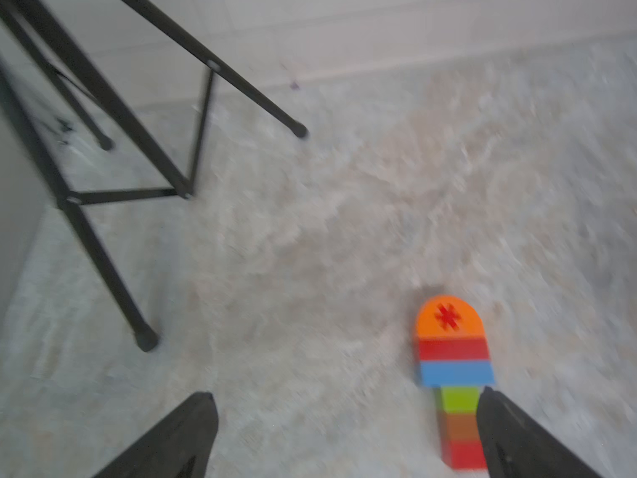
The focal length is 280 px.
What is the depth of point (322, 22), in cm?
42.3
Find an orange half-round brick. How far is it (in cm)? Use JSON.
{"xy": [448, 316], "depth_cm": 27.6}
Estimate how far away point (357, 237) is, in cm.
33.8
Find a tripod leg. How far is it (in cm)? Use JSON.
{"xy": [72, 209], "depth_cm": 22.6}
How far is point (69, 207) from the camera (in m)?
0.224
